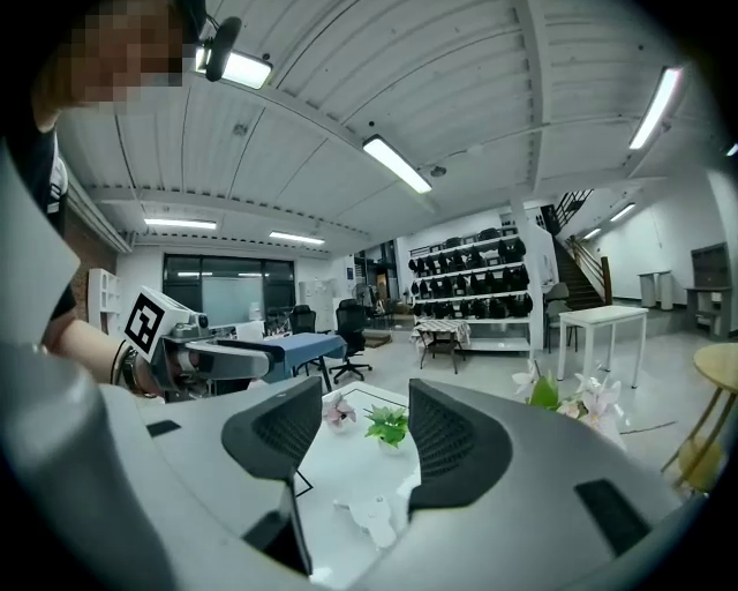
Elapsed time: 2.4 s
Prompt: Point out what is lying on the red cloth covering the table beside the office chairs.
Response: The cloth is blue, not red.

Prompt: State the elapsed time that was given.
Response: The elapsed time is 2.4 s.

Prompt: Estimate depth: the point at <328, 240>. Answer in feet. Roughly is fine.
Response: 15 feet

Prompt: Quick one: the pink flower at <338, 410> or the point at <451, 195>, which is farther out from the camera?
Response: the point at <451, 195>

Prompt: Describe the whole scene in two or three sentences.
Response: A wide-angle view looks past a gripper's dark, ridged fingers toward a white surface with a green plant and pale pink flowers. Behind it is a large indoor room with tables, office chairs, shelves full of dark items and a staircase. A person at the left holds a device with a black-and-white square marker on it.

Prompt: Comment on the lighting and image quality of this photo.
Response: The room is lit by bright ceiling lights, and the image has strong fisheye distortion with dark corners.

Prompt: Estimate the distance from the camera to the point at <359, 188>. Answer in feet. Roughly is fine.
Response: 8 feet

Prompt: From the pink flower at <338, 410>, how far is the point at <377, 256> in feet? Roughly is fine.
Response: 19 feet

